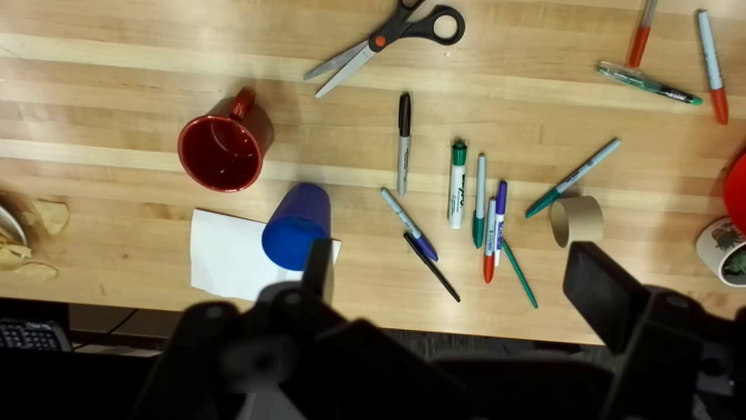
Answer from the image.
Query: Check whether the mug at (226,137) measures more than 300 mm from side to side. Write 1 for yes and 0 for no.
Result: 0
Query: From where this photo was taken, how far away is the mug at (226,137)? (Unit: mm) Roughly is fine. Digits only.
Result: 527
